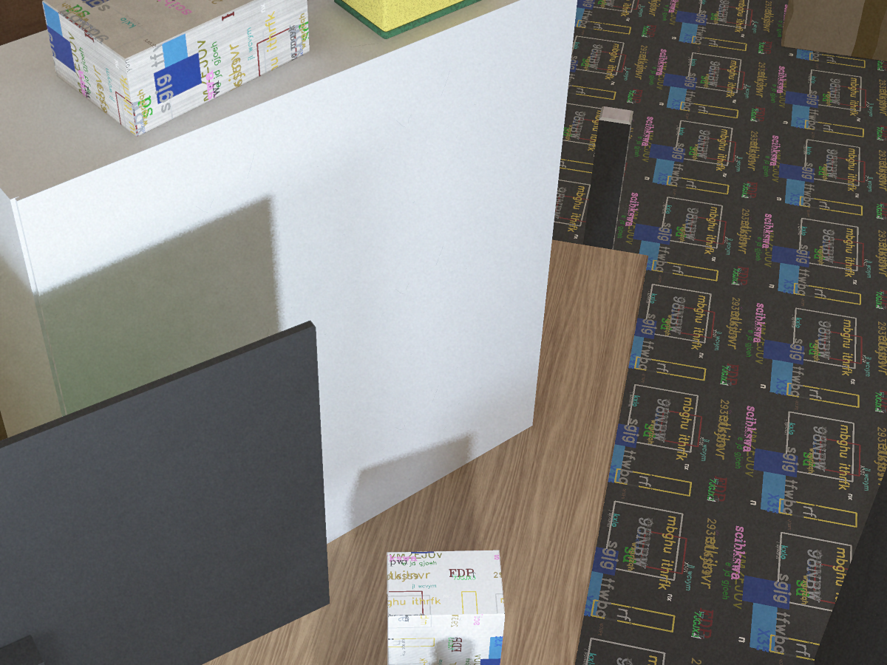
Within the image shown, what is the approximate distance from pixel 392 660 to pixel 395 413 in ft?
0.82

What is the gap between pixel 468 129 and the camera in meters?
1.18

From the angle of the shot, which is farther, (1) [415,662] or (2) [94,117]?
(1) [415,662]

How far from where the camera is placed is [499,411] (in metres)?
1.47

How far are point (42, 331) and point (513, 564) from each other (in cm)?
57.1

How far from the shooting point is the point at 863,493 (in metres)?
2.48

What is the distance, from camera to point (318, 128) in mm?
1067

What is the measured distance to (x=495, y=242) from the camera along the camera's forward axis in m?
1.29

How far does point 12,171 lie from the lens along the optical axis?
955mm

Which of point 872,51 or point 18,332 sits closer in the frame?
point 18,332

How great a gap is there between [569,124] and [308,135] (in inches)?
87.16

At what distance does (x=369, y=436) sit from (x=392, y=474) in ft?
0.26

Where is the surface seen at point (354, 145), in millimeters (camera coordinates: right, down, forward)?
(-69, -145, 1102)

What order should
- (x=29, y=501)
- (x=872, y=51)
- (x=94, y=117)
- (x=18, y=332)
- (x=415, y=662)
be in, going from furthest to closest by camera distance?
(x=872, y=51) > (x=415, y=662) > (x=18, y=332) > (x=94, y=117) > (x=29, y=501)

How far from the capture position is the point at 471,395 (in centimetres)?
142.2

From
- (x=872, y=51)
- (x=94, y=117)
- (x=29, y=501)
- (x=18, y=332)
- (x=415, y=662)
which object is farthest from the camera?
(x=872, y=51)

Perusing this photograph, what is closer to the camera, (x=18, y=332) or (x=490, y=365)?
(x=18, y=332)

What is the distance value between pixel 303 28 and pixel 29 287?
0.27m

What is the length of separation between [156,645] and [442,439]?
1.397 feet

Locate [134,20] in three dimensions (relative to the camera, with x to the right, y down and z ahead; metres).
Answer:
(-0.211, -0.213, 0.974)

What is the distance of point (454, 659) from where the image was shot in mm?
1208

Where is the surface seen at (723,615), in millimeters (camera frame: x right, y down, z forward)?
(449, 454, 2289)

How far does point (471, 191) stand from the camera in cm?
122.9
